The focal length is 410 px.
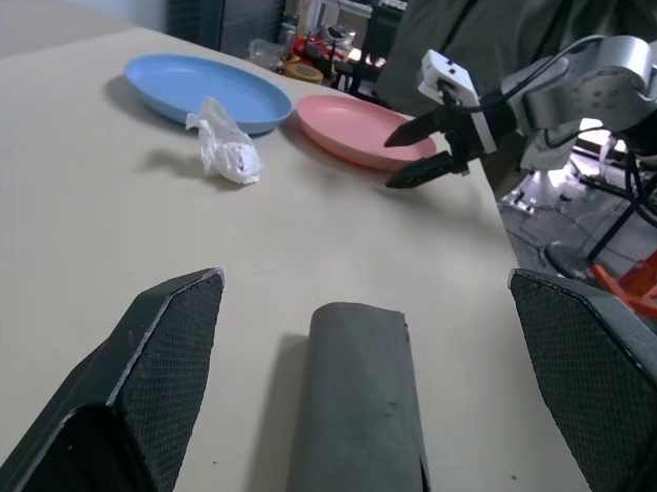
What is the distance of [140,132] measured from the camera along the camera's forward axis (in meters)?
0.412

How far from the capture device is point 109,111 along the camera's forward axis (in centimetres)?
42.6

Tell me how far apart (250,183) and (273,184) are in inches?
0.91

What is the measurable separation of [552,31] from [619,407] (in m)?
0.949

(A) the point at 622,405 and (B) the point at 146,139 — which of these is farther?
(B) the point at 146,139

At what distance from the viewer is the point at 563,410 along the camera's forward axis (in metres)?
0.078

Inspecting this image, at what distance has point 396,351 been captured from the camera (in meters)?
0.223

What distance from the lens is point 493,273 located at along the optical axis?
389 millimetres

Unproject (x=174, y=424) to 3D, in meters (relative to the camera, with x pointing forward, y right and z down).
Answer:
(0.072, -0.027, 0.031)

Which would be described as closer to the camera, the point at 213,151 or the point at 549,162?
the point at 213,151

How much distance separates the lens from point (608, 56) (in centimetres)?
34.9

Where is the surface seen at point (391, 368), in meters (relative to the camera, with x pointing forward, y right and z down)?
(0.213, 0.033, 0.064)

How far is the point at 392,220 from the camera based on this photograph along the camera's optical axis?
1.349ft

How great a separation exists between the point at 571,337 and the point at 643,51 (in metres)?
0.398

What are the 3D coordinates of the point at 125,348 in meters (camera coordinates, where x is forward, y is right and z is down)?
(0.064, -0.032, 0.016)

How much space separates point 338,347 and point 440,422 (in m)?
0.079

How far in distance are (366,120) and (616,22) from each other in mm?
641

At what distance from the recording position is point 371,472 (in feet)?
0.557

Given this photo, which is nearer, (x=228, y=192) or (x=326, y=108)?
(x=228, y=192)

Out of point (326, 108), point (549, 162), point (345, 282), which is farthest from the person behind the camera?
point (549, 162)

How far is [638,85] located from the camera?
0.344m

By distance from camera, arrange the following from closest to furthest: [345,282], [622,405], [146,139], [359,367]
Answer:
[622,405], [359,367], [345,282], [146,139]

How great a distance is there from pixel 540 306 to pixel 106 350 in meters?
0.085
